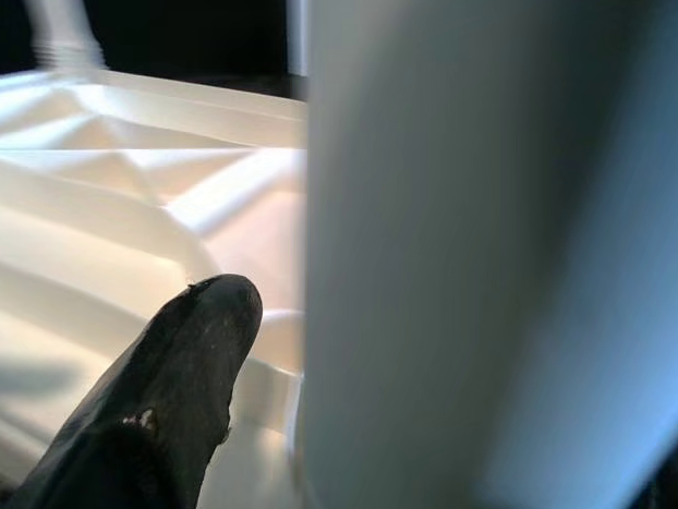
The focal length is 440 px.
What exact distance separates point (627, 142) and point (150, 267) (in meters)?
0.20

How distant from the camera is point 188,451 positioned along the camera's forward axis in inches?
2.56

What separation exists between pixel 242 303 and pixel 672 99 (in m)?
0.07

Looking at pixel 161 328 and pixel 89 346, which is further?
pixel 89 346

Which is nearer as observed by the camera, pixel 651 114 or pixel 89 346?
pixel 651 114

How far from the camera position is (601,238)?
0.153 ft

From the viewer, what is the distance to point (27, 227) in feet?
0.76

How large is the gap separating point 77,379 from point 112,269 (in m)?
0.07

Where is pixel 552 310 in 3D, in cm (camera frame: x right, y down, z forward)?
(2.4, 0.6, 5.0)

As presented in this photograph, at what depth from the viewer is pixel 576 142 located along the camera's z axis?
68 mm

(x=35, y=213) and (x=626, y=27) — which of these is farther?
(x=35, y=213)

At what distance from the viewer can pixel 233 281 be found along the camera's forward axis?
88 millimetres

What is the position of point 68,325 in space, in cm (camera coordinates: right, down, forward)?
(-10.3, 2.7, 16.7)

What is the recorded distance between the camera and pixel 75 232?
230 millimetres

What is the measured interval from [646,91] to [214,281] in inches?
2.85

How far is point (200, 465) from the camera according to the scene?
70 mm

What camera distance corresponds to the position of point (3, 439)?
131 mm
